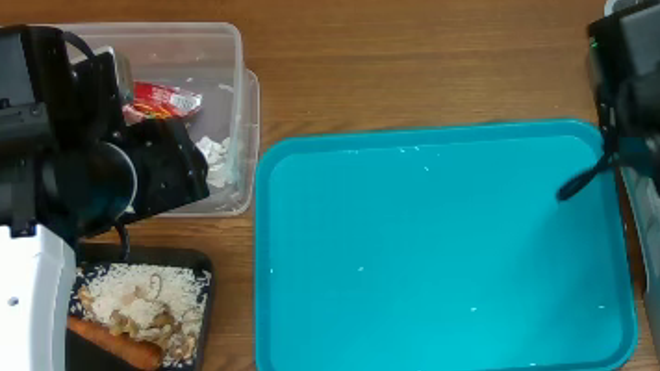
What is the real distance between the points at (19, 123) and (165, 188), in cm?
13.4
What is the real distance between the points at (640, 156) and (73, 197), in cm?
36.1
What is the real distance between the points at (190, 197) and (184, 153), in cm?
3.6
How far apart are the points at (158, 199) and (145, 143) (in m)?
0.042
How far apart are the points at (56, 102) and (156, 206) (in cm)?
12.0
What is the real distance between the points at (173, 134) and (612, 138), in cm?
38.3
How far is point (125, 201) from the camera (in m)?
0.602
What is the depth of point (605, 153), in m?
0.780
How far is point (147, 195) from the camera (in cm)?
63.2
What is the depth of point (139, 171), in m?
0.619
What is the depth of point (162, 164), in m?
0.628
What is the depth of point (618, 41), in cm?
61.8
